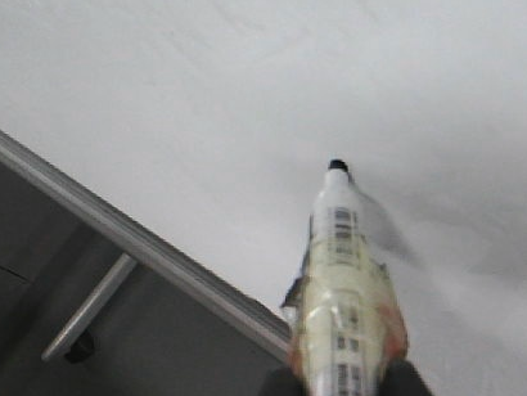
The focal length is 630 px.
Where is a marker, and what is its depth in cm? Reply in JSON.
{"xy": [342, 313], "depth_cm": 12.0}
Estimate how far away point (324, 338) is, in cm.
11.5
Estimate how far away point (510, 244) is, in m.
0.157
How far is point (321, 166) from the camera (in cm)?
18.4
